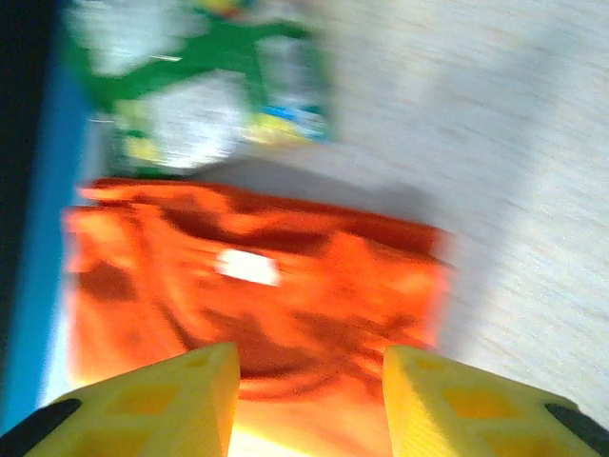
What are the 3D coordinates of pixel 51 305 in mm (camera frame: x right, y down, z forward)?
(-202, 62, 294)

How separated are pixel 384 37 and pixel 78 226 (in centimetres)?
22.6

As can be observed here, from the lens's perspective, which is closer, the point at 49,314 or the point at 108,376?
the point at 108,376

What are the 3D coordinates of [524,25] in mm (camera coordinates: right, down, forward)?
(115, -106, 192)

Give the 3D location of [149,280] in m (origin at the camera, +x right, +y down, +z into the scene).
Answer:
(-0.097, 0.033, 0.231)

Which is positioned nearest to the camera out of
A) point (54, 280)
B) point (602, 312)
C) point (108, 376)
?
point (602, 312)

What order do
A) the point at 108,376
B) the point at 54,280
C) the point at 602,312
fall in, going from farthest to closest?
the point at 54,280 > the point at 108,376 > the point at 602,312

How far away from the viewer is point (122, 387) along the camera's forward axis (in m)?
0.07

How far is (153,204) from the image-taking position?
0.740ft

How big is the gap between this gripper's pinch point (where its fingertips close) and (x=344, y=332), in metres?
0.11

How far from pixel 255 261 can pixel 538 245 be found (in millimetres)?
153

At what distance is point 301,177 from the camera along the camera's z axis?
0.747 ft

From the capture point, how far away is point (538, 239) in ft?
0.65

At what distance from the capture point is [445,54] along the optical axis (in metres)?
0.20

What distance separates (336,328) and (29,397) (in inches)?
11.12

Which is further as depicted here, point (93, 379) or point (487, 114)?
point (93, 379)

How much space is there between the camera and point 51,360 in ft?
0.97

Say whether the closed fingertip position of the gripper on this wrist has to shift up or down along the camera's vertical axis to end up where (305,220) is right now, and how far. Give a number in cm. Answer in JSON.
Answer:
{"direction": "up", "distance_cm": 3.8}

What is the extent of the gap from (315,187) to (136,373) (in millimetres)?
167

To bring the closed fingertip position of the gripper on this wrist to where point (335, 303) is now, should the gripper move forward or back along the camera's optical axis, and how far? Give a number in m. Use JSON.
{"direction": "forward", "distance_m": 0.102}

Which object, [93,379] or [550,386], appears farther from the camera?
[93,379]

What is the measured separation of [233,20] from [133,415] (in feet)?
0.67

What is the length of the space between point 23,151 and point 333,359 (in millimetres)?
270

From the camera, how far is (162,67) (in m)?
0.21

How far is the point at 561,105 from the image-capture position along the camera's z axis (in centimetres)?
19.0

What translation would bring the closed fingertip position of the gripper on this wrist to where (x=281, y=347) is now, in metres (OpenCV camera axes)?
(-0.014, 0.032, 0.112)

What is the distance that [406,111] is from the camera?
0.21m
